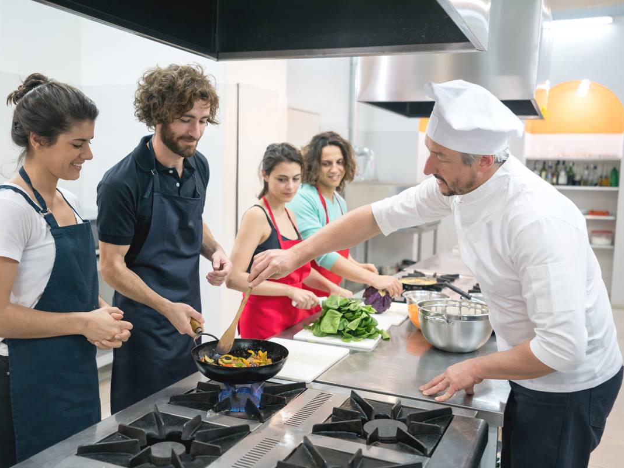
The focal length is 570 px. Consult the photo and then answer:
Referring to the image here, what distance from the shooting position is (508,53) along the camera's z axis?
2.56 meters

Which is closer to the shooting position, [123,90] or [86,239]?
[86,239]

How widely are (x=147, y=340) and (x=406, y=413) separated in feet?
3.20

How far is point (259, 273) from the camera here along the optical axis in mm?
1859

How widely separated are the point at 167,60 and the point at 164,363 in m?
2.64

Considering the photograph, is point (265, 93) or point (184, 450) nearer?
point (184, 450)

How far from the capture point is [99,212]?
1927 mm

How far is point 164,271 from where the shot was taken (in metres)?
2.00

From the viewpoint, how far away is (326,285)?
2.83m

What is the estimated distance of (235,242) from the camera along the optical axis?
101 inches

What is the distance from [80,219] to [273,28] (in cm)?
84

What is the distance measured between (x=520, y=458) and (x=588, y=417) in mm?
219

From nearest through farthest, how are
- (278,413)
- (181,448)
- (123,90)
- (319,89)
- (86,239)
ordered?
(181,448) < (278,413) < (86,239) < (123,90) < (319,89)

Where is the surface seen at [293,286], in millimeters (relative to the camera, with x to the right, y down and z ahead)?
(-85, 236, 2569)

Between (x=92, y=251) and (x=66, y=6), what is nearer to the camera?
(x=66, y=6)

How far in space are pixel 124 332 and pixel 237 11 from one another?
100 centimetres

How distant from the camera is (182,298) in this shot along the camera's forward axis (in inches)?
81.2

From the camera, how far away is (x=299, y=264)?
200cm

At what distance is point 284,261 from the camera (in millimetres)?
1898

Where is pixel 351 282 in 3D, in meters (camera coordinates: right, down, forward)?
(0.45, 0.55, 6.50)

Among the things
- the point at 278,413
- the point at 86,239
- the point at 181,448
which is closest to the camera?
the point at 181,448

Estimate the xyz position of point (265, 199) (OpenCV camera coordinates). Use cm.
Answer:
(-22, -16, 265)

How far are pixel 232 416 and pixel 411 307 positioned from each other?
3.43 ft
